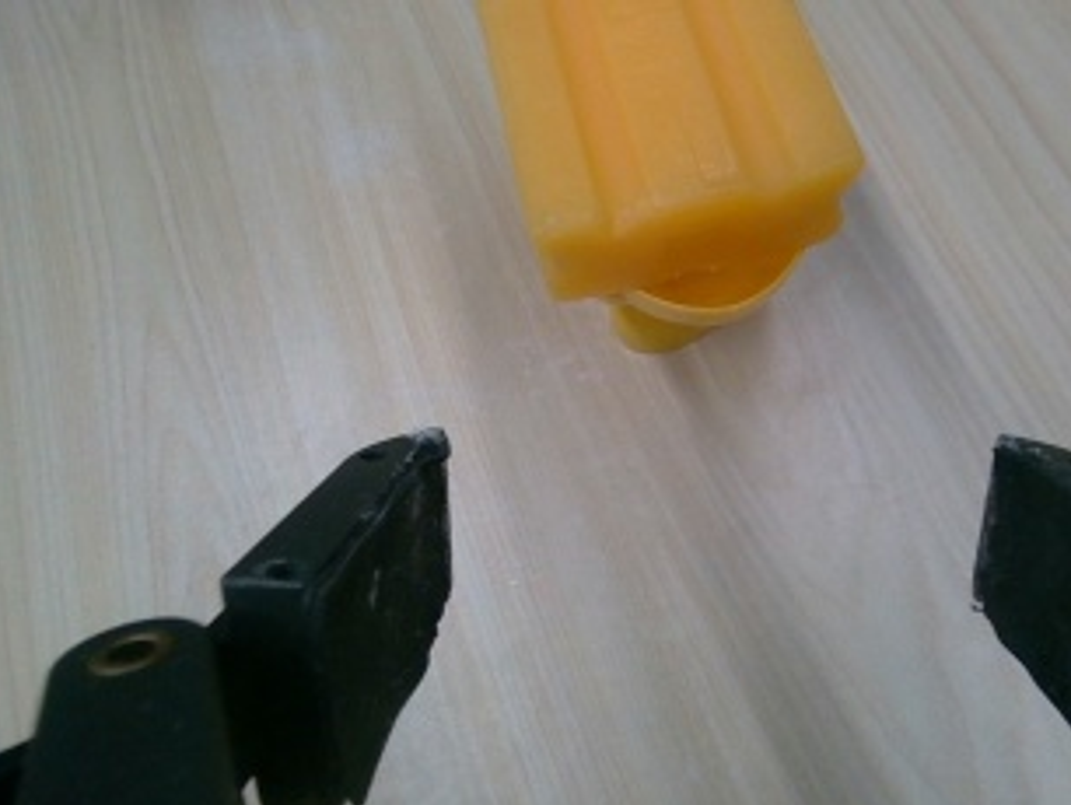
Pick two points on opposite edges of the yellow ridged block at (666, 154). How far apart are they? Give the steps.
Actual size ≈ 6.9 cm
Edge pixels: (519, 188), (843, 114)
Size in pixels = √((843 − 519)² + (188 − 114)²) = 332 px
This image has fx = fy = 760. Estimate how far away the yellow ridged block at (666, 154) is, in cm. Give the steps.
Distance from the camera = focal length × actual size ÷ size in pixels = 760 × 6.9 ÷ 332 = 15.8 cm
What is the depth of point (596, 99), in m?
0.161
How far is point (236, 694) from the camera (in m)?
0.067
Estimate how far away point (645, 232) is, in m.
0.155
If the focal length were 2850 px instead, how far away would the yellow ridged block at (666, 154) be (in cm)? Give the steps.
Distance from the camera = focal length × actual size ÷ size in pixels = 2850 × 6.9 ÷ 332 = 59.2 cm
